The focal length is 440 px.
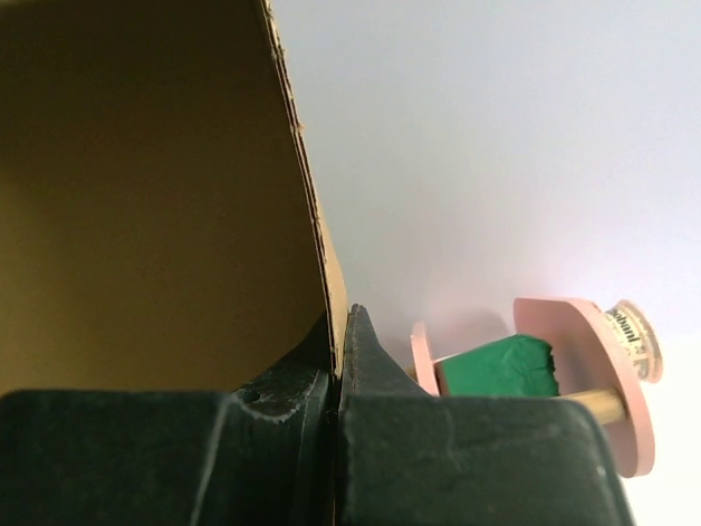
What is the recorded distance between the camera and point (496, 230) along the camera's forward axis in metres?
0.677

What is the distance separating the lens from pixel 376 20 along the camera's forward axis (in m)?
0.533

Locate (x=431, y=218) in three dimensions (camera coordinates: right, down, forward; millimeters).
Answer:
(124, -68, 671)

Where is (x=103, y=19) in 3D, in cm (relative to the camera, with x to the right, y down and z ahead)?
(-8.3, -8.1, 14.6)

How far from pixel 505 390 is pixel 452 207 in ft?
1.013

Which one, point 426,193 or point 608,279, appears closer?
point 426,193

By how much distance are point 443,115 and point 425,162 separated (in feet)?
0.226

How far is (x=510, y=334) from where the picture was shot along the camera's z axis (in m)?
0.782

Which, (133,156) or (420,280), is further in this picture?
(420,280)

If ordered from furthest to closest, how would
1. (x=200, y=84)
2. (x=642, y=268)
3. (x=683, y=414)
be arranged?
(x=642, y=268)
(x=683, y=414)
(x=200, y=84)

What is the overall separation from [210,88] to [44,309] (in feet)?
0.361

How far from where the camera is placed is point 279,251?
0.154m

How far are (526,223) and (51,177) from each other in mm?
633

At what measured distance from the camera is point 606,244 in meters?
0.681

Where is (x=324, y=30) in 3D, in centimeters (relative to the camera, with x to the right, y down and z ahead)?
(-3.2, -28.8, 54.1)

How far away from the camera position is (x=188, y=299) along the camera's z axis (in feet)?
0.535

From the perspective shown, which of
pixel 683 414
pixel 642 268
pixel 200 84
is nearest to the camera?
pixel 200 84

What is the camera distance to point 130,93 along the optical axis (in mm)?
152

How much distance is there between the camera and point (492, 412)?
0.033m

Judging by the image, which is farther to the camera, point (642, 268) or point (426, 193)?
point (642, 268)

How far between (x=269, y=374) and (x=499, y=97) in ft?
1.913

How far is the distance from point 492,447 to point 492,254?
2.307 feet

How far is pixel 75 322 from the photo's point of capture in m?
0.172
